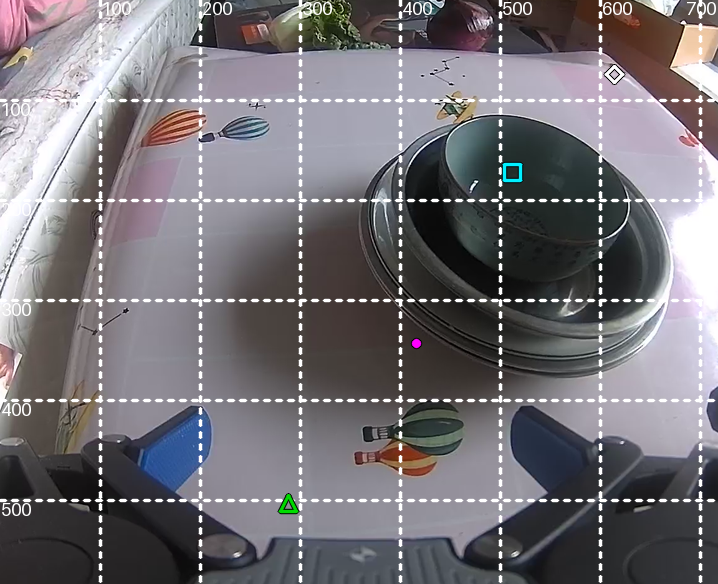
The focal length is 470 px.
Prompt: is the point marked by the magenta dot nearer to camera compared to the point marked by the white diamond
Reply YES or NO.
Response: YES

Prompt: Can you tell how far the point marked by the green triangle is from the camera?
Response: 199mm

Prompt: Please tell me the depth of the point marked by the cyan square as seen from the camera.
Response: 282mm

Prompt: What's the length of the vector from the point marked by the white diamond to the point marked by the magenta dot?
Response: 537mm

